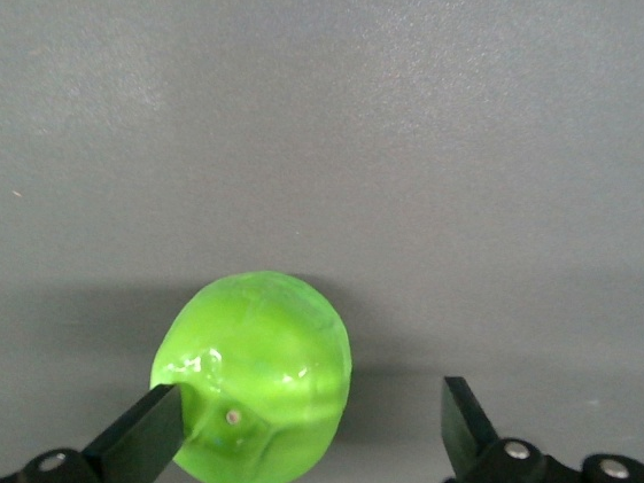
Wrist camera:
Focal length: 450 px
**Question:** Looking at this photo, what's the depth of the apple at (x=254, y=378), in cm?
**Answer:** 13.9 centimetres

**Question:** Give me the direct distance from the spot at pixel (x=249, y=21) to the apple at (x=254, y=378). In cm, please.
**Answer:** 14.8 centimetres

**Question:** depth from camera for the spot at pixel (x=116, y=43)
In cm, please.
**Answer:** 19.2 centimetres

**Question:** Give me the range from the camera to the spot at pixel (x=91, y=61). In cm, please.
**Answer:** 19.3 centimetres

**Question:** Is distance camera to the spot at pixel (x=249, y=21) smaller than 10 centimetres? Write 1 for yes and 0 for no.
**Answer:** 0

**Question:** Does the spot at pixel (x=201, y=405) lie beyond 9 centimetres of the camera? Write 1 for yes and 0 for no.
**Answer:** 1

